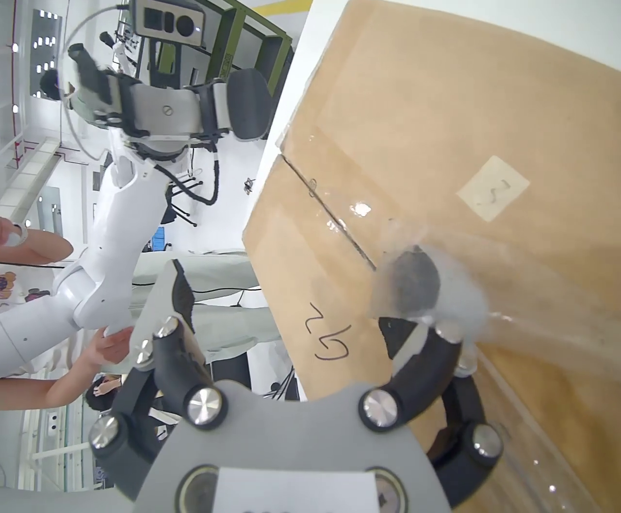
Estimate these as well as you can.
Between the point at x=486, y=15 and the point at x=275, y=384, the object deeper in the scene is the point at x=275, y=384.
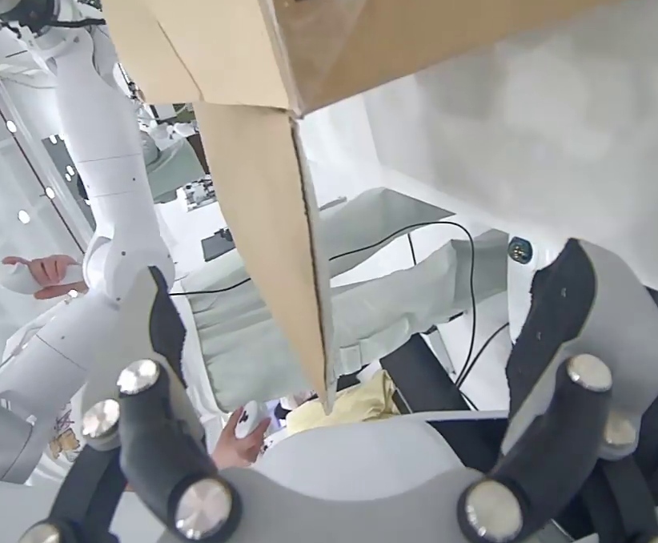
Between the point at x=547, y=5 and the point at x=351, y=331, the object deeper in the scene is the point at x=351, y=331.
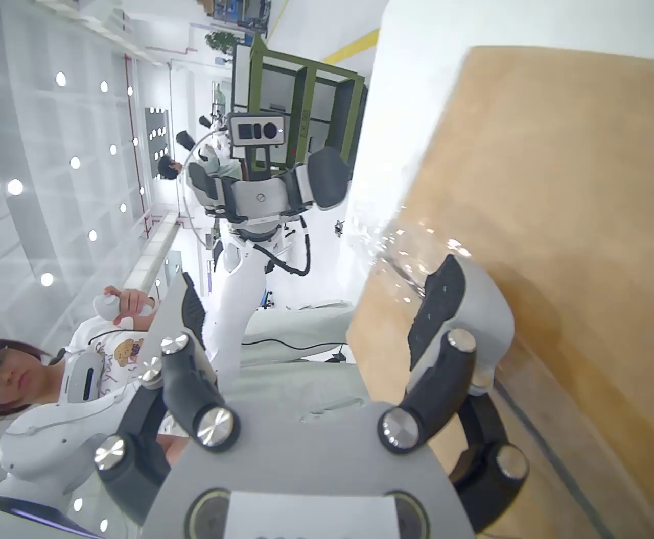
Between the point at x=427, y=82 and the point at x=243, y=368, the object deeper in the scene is the point at x=243, y=368.
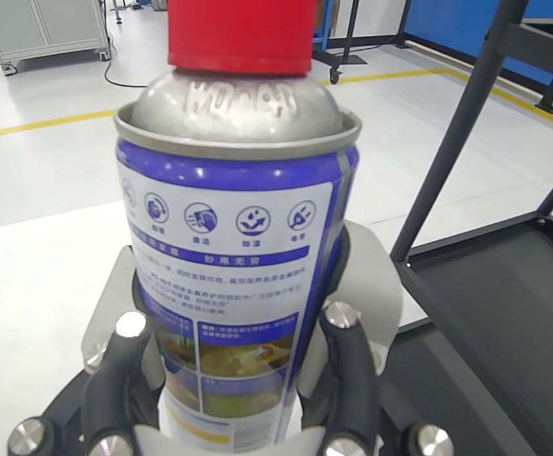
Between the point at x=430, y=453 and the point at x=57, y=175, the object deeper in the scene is the point at x=57, y=175.
